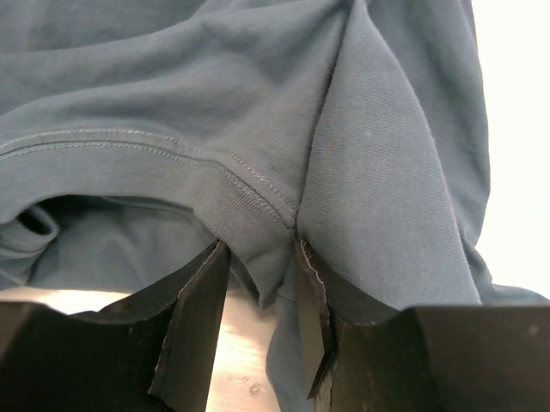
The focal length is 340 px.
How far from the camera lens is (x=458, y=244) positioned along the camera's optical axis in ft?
0.414

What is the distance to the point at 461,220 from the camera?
16.8cm

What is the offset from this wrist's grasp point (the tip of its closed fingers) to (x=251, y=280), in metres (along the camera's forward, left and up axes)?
(0.019, 0.006, -0.018)

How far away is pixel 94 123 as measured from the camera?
15.2cm

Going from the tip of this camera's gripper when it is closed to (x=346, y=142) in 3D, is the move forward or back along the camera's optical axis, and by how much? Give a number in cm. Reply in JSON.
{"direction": "back", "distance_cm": 2.0}

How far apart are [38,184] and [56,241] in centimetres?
4.5

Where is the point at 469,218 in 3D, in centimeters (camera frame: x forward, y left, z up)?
(17.1, -9.9, -0.4)

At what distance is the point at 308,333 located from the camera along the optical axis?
0.097 metres

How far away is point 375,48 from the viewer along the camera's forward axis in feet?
0.441

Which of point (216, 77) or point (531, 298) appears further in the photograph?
point (531, 298)

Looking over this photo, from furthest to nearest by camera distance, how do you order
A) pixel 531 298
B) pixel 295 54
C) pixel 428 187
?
1. pixel 531 298
2. pixel 295 54
3. pixel 428 187

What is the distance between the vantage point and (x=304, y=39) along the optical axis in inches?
5.84

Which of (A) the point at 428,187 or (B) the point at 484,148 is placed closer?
(A) the point at 428,187

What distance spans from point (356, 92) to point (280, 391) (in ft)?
0.468

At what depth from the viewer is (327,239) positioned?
5.15 inches

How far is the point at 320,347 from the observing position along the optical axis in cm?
7.6

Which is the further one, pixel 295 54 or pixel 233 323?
pixel 233 323

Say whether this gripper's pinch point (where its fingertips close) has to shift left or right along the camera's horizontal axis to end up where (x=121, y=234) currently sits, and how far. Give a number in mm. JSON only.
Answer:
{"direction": "left", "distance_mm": 71}

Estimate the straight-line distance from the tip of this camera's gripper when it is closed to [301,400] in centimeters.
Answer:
7.6

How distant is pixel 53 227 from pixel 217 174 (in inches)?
3.40

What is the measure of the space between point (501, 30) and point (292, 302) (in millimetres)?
198

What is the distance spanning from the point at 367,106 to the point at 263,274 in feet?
0.275

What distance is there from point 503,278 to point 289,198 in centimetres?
13.4

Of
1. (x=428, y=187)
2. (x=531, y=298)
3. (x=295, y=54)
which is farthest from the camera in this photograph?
(x=531, y=298)

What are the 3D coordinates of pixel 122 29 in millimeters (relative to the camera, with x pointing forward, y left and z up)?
(172, 79, 94)

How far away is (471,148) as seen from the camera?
0.564ft

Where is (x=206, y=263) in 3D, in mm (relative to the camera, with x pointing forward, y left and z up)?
(112, 23, -18)
